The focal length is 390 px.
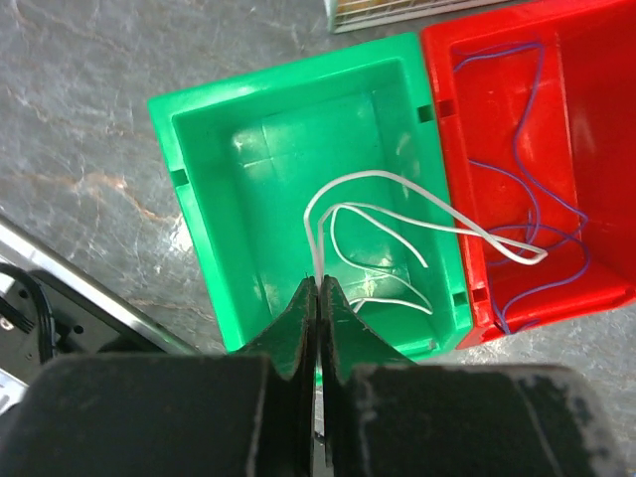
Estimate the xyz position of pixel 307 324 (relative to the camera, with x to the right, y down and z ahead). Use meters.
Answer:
(-0.004, 0.022, 0.099)

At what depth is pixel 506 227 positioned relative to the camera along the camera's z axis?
25.6 cm

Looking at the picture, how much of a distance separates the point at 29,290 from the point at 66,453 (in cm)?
27.8

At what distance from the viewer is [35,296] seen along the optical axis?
9.80 inches

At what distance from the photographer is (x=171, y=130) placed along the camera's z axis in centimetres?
16.5

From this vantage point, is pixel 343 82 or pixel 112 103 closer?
pixel 343 82

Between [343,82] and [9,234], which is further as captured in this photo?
[9,234]

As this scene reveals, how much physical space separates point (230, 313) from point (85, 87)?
170 mm

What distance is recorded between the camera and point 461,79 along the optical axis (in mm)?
238

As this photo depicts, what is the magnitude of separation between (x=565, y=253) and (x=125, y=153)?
29.6 cm

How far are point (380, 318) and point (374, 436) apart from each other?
229mm

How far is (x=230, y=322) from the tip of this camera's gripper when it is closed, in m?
0.058

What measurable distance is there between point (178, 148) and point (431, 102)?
0.111 metres

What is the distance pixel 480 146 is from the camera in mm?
247

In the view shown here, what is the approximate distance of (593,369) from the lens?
28.8cm

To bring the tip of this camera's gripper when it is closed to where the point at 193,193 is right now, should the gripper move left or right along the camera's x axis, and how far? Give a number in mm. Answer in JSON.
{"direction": "left", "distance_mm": 55}

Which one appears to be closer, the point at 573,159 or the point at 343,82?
the point at 343,82

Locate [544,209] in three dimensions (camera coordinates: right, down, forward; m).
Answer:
(0.146, -0.020, 0.257)

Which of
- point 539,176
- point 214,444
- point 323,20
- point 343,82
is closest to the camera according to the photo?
point 214,444

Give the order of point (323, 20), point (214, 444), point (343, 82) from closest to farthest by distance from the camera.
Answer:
point (214, 444)
point (343, 82)
point (323, 20)

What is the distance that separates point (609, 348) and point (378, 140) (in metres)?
0.231

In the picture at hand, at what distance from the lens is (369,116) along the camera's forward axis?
0.790ft

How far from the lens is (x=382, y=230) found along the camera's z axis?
0.256 metres

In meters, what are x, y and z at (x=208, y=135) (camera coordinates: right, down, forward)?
(-0.062, -0.055, 0.206)

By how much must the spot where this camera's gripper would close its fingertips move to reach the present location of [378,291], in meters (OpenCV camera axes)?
(0.039, 0.016, 0.114)

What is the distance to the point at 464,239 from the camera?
18.1cm

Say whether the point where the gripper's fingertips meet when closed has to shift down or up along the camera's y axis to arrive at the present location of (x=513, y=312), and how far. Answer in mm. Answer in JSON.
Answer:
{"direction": "down", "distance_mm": 24}
